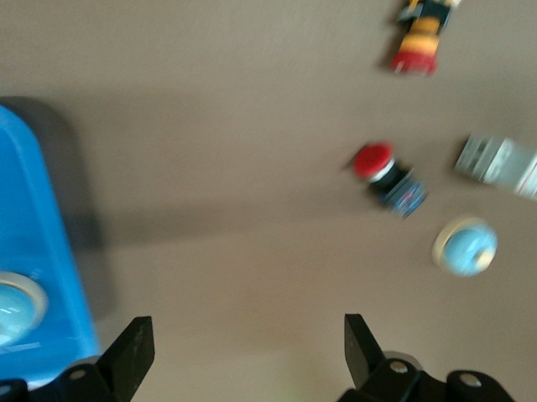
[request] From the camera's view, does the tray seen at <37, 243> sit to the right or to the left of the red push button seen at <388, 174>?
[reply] left
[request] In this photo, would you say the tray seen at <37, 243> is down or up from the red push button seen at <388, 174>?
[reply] down
